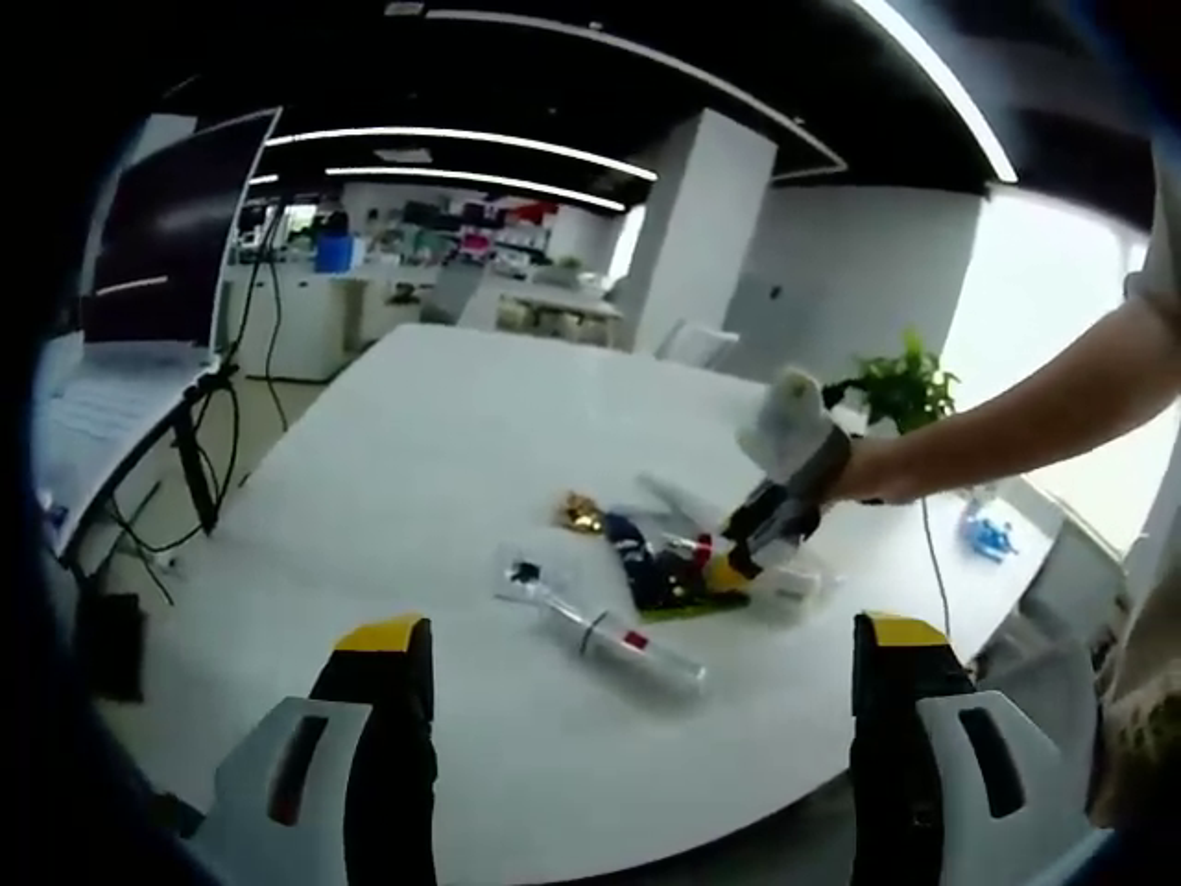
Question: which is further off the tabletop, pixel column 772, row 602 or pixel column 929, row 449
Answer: pixel column 929, row 449

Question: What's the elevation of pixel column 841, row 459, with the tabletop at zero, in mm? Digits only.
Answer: 167

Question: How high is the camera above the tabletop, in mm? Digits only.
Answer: 237

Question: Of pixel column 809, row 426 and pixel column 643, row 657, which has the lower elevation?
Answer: pixel column 643, row 657

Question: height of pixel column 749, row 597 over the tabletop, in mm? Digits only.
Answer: 0

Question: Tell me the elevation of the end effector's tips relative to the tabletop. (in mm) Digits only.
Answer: 140

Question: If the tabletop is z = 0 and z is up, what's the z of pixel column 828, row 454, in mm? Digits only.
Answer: 167

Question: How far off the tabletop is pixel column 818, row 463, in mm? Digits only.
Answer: 158

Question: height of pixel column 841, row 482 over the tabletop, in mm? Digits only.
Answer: 152

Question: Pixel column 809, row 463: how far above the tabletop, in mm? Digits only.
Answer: 156

